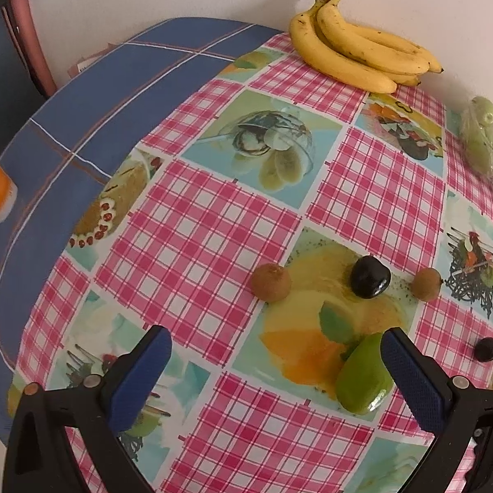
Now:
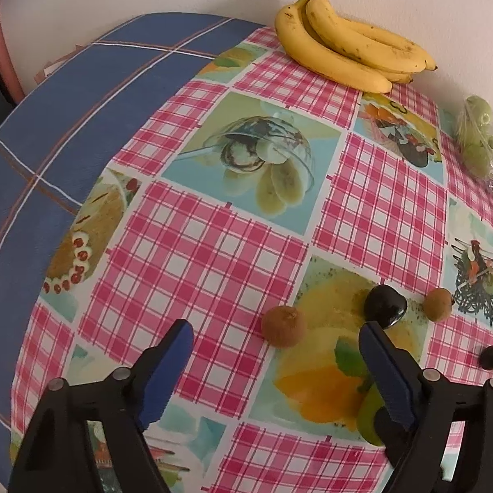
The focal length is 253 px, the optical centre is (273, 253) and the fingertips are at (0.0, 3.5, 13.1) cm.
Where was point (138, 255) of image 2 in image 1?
[155, 217]
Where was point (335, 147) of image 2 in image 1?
[335, 138]
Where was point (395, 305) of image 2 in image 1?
[380, 277]
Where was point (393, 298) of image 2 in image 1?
[378, 270]
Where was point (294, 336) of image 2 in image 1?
[279, 291]
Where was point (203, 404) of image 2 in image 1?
[192, 349]
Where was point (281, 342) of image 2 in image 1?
[266, 294]
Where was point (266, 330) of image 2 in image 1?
[254, 285]
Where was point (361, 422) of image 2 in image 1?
[340, 391]
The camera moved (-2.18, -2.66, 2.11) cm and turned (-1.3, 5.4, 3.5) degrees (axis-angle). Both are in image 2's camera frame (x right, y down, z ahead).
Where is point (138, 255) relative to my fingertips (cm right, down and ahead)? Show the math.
Match in image 1: (155, 217)
Lens distortion: too large to triangulate
Depth ≈ 14.9 cm
Right of the camera ≈ -8.9 cm
Down from the camera ≈ 0.1 cm
From the fingertips = (right, down, depth) - fingertips = (-8.9, 0.1, 14.9) - (0.0, 3.5, 13.1) = (-8.9, -3.4, 1.8) cm
Between the fingers? no
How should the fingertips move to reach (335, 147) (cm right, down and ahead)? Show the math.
Match in image 1: (335, 138)
Lens distortion: noticeable, but triangulation still works here
With the camera's turn undone = (335, 138) rotated by (1.3, -5.4, -3.5) degrees = (304, 130)
Parallax in x = 304 - 335 = -31 px
Pixels from centre = 304 - 273 = 31 px
Depth = (focal length × move right - pixels from centre × move ahead) / parallax = (253 × (-2.18) - 31 × 2.11) / (-31) = (-551.54 - 65.41) / (-31) = -616.95 / (-31) = 19.9 cm
Right of the camera ≈ 5.3 cm
Down from the camera ≈ -9.0 cm
From the fingertips = (right, down, depth) - fingertips = (5.3, -9.0, 19.9) - (0.0, 3.5, 13.1) = (5.3, -12.5, 6.8) cm
Between the fingers? no
